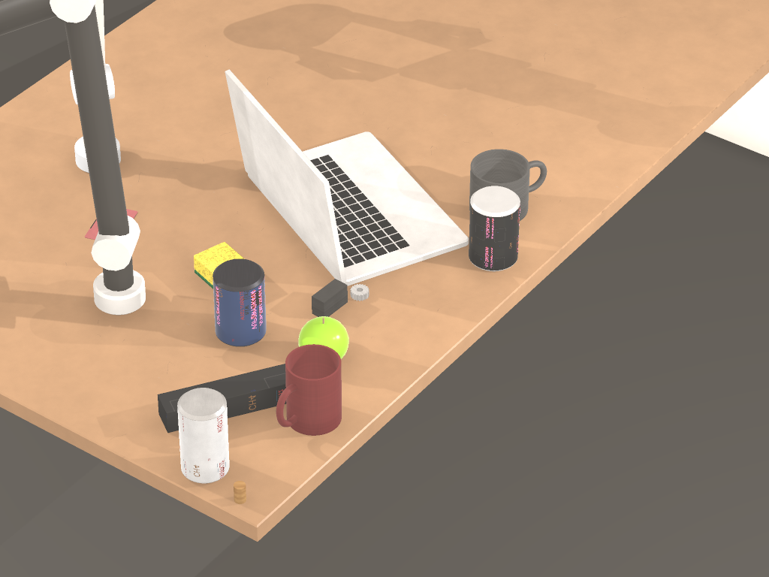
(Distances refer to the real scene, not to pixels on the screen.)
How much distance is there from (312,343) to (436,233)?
35.8 centimetres

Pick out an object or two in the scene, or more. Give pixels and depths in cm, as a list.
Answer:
- laptop (361, 191): 417.5 cm
- can (239, 302): 384.5 cm

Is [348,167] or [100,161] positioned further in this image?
[348,167]

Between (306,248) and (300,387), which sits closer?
(300,387)

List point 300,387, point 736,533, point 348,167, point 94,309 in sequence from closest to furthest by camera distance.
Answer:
point 300,387 < point 94,309 < point 348,167 < point 736,533

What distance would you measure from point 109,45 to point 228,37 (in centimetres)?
19.9

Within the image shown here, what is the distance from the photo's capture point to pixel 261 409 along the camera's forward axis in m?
3.794

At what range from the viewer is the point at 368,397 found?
12.523ft

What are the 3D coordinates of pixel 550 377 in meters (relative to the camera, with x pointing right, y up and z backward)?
(0.296, -0.159, -4.834)

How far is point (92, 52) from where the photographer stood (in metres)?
3.692

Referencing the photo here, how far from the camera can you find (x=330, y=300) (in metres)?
3.940

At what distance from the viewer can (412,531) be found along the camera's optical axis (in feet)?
14.848

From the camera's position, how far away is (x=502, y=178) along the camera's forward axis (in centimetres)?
417.9

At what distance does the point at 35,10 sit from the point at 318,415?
0.673 meters

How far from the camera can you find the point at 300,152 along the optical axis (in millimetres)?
3924

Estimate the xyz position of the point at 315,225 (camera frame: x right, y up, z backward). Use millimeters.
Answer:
(-103, 93, -4000)

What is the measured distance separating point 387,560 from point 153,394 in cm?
79.0

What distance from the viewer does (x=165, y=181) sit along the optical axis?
4213 mm
